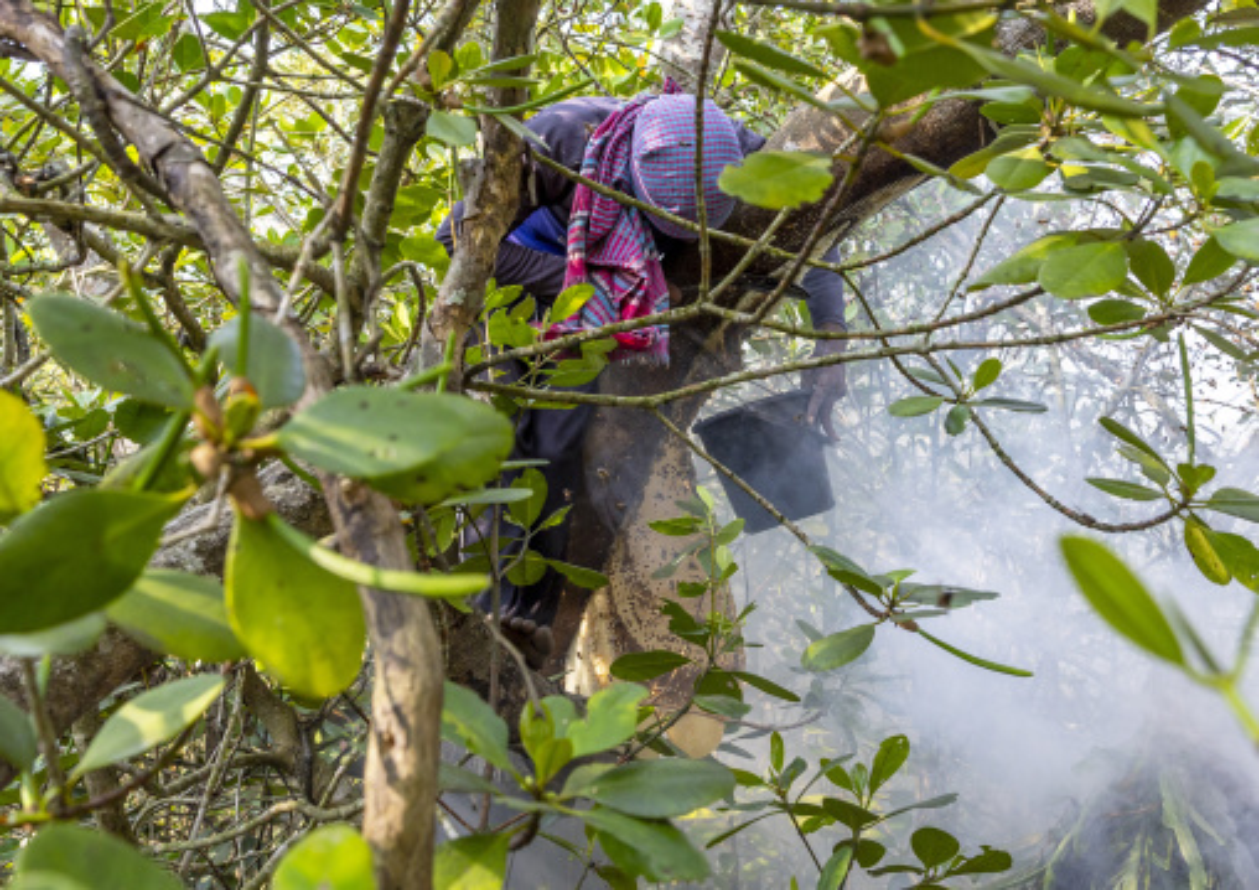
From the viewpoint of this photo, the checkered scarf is 2.45 metres away.
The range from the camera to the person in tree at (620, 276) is 2.45 metres.
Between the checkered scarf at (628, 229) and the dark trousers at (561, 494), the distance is 0.57 metres.
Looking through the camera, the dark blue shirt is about 2.53 metres away.
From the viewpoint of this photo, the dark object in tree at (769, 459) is 3.17 metres away.
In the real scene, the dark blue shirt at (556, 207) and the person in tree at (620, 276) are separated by 0.21 metres, point to point.
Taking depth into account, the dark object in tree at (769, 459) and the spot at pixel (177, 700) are 2.24 metres apart.
